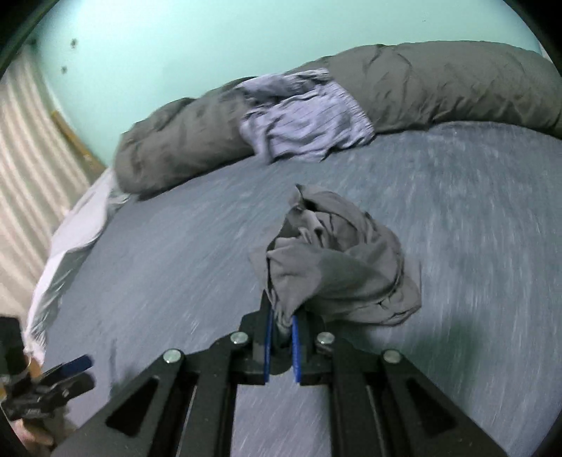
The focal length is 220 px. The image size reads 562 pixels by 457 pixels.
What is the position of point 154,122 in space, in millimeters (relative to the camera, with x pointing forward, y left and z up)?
(546, 421, 400)

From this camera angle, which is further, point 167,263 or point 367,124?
point 167,263

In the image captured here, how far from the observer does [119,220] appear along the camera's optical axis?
67.7 cm

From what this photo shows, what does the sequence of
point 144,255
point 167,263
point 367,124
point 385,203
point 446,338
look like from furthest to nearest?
point 144,255 → point 167,263 → point 367,124 → point 385,203 → point 446,338

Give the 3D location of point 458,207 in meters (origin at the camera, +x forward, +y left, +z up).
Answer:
(0.189, -0.203, 0.041)

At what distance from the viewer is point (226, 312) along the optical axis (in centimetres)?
23.5

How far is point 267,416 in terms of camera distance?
0.486 feet

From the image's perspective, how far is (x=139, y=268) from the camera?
1.254ft

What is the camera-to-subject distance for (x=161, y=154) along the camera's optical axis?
452mm

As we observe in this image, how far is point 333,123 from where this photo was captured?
0.305 m

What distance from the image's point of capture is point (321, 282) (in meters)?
0.098

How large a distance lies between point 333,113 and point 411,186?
0.560 feet

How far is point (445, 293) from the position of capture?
150mm

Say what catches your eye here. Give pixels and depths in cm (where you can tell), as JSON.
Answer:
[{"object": "checked garment", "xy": [302, 120], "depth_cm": 31.6}, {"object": "crumpled grey garment", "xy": [337, 264]}, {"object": "blue-grey bed sheet", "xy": [176, 246], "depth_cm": 36.4}]

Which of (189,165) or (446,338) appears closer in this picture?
(446,338)

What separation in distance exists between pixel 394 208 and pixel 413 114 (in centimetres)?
19.7

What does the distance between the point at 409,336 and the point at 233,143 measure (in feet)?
1.374

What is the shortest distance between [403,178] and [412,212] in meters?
0.063
